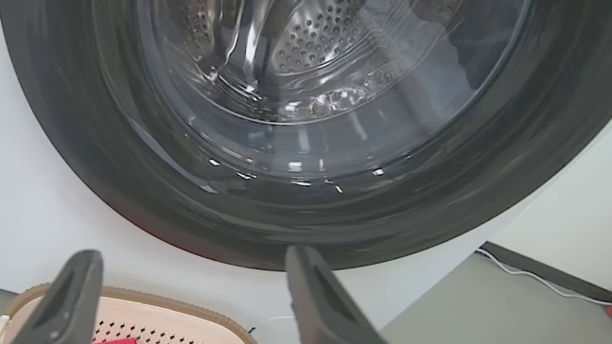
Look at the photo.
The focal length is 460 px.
Operator: Hey, which is nearer the camera, the surface at (545, 307) or the surface at (566, 59)?
Robot: the surface at (566, 59)
Operator: What's the range from the camera to the surface at (128, 94)? Roughly is fine.
Robot: 0.42 m
Operator: How far is the surface at (605, 43) from the surface at (545, 307)? Roughly is fine.
Robot: 1.37 m
Operator: depth of the surface at (569, 206)
Roughly is fine.
Robot: 1.63 m
Operator: From this vantage point, how far off is the surface at (605, 43)? Roughly is fine.
Robot: 0.43 m
Operator: What depth does the camera see the surface at (583, 260) at? Roughly is fine.
Robot: 1.82 m
Operator: Give me the depth of the surface at (183, 217). Roughly is fine.
Robot: 0.48 m
Operator: Give the 3D distance separating the surface at (566, 59) and the surface at (569, 206). Roughly is fine.
Robot: 1.35 m
